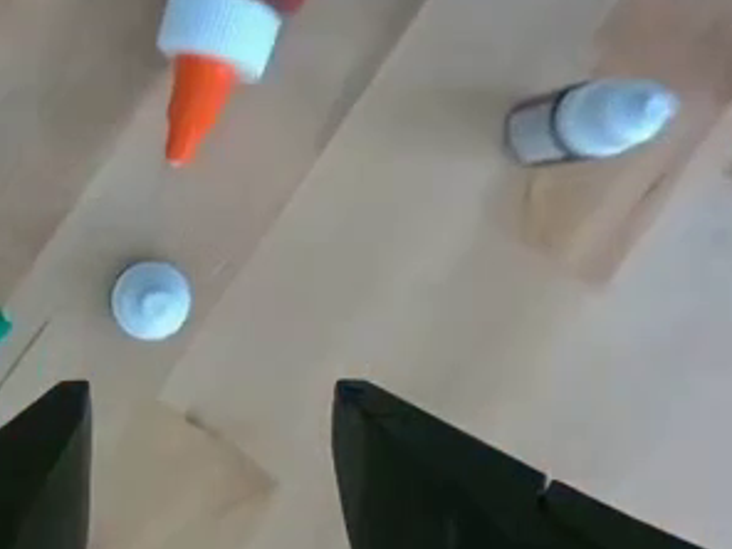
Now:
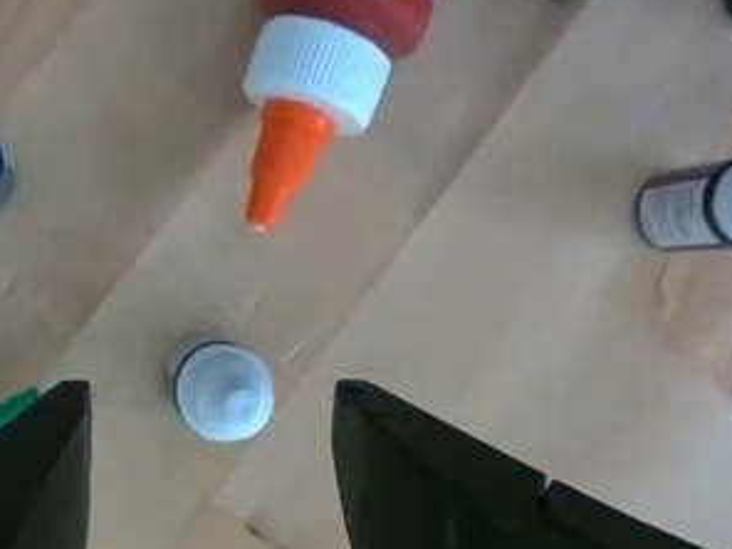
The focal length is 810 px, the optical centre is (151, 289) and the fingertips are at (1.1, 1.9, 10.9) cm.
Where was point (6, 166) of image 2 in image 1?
out of view
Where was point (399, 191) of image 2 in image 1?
[302, 125]
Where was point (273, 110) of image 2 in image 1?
[182, 64]
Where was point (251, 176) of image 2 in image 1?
[167, 121]
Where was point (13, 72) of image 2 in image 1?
out of view
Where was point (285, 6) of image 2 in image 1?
out of view
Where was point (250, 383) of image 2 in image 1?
[167, 287]
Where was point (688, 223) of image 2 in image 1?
[542, 142]
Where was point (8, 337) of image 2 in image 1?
out of view
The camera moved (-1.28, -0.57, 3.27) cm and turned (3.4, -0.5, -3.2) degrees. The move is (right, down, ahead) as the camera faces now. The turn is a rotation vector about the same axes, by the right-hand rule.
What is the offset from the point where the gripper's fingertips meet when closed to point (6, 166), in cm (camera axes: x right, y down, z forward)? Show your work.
Match in image 1: out of view, so can't triangulate
Depth ≈ 16.7 cm
Right of the camera = (x - centre x) · depth / focal length = (6 - 151) · 16.7 / 810 = -3.0 cm
Down from the camera = (y - centre y) · depth / focal length = (166 - 289) · 16.7 / 810 = -2.5 cm
Offset = (right, down, depth) - fingertips = (-3.0, -2.5, 16.7) - (1.1, 1.9, 10.9) = (-4.1, -4.4, 5.8) cm
If I closed now, would that point be between the fingertips? no
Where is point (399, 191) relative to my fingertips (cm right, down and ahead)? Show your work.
Match in image 1: (302, 125)
Lens distortion: small
Corrected for the turn = (302, 125) rotated by (-3.4, 0.5, 3.2) degrees = (315, 183)
Disparity in x = 315 - 399 = -84 px
Pixels from centre = 315 - 151 = 164 px
Depth = (focal length · move right - pixels from centre · move ahead) / disparity = (810 · (-1.28) - 164 · 3.27) / (-84) = (-1036.8 - 536.28) / (-84) = -1573.08 / (-84) = 18.7 cm
Right of the camera = (x - centre x) · depth / focal length = (399 - 151) · 18.7 / 810 = 5.7 cm
Down from the camera = (y - centre y) · depth / focal length = (191 - 289) · 18.7 / 810 = -2.3 cm
Offset = (right, down, depth) - fingertips = (5.7, -2.3, 18.7) - (1.1, 1.9, 10.9) = (4.6, -4.2, 7.8) cm
If I closed now, would that point be between the fingertips? no
